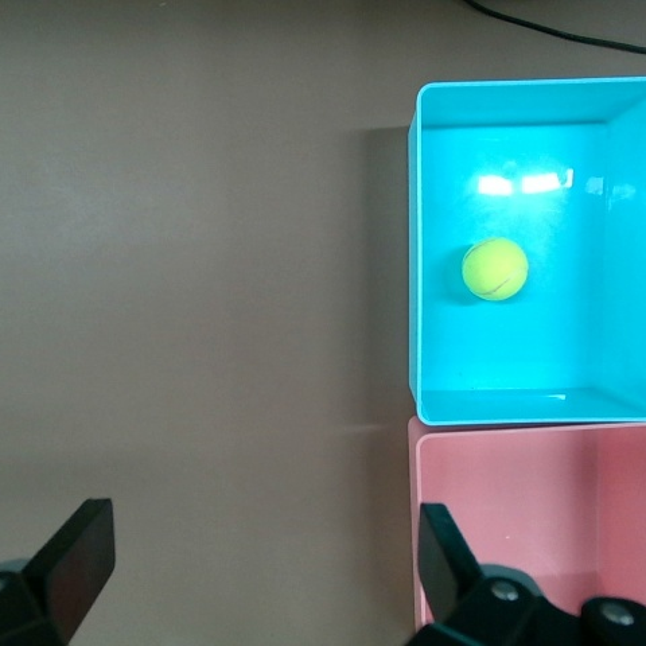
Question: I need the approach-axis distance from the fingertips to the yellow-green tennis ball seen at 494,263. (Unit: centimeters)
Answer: Approx. 36.4 cm.

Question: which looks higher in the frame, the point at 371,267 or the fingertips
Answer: The point at 371,267.

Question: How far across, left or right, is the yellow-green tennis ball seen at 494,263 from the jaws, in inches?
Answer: Right: 8.0 in.

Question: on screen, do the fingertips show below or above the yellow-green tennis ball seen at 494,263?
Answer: Below.

